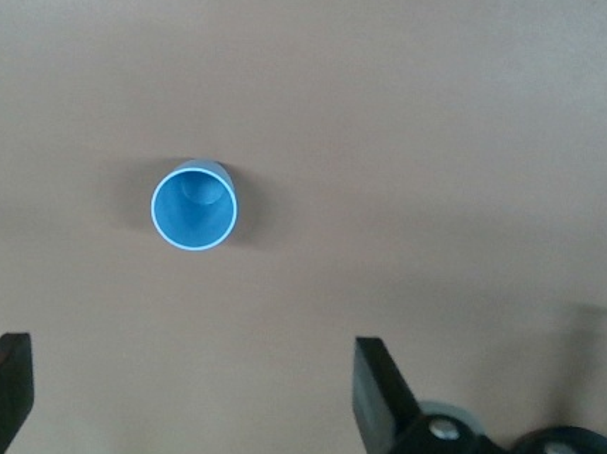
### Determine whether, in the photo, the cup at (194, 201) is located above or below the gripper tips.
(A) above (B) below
(A)

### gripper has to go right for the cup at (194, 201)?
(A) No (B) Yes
(A)

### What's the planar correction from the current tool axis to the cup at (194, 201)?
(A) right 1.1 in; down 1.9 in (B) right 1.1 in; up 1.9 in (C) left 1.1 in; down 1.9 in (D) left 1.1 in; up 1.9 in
(C)

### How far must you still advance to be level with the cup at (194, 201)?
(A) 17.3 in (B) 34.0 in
(A)

